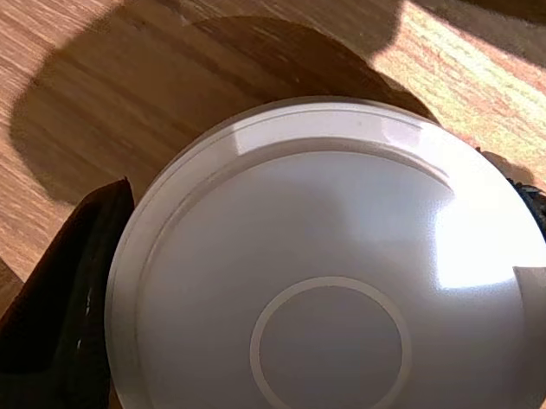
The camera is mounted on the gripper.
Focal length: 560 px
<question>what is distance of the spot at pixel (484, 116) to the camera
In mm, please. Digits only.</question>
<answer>139</answer>
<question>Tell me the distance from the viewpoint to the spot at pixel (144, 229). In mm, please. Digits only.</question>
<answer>84</answer>
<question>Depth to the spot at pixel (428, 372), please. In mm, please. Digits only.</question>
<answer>84</answer>
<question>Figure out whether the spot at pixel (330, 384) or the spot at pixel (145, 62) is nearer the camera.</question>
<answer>spot at pixel (330, 384)</answer>
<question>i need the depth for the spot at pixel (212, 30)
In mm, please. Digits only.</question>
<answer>140</answer>
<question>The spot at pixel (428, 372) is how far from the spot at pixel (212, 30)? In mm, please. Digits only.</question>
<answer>97</answer>
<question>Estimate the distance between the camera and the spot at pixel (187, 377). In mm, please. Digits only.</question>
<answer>85</answer>
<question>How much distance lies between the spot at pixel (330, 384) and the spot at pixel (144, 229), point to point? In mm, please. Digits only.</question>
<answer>37</answer>
